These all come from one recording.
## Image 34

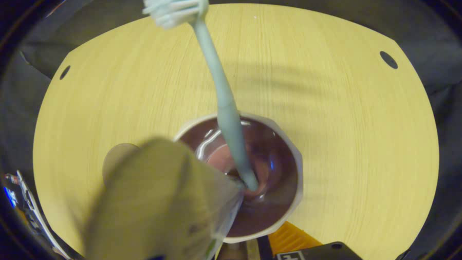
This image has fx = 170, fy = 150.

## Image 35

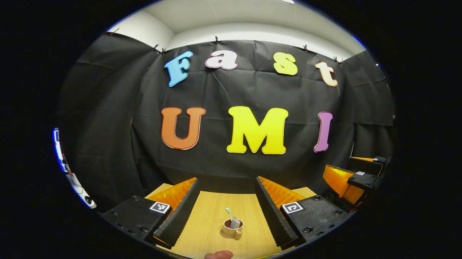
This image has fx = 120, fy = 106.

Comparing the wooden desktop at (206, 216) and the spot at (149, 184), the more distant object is the spot at (149, 184).
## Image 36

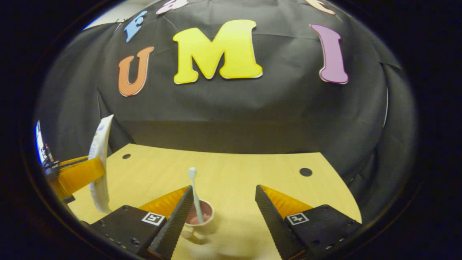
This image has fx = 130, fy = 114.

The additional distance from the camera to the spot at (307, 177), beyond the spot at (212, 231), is 0.14 m.
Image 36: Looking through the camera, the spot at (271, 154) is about 0.52 m away.
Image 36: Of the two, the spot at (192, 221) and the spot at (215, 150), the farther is the spot at (215, 150).
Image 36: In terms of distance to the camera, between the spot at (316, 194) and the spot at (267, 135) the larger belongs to the spot at (267, 135).
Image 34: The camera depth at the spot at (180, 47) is 0.24 m.
